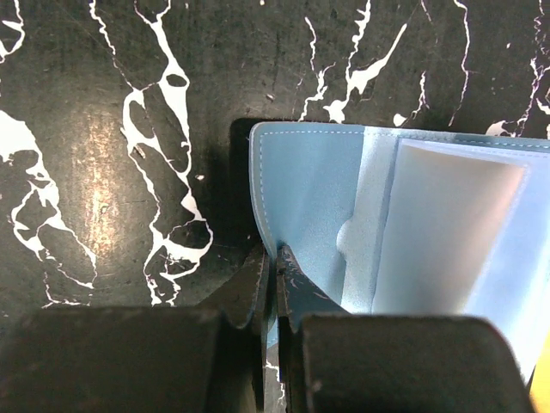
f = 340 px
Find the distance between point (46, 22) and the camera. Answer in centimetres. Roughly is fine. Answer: 11 centimetres
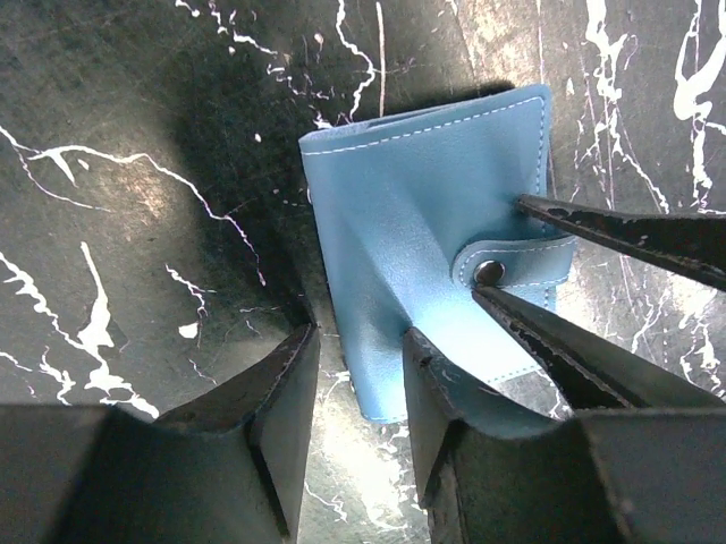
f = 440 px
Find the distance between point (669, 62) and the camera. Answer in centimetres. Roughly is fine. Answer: 14 centimetres
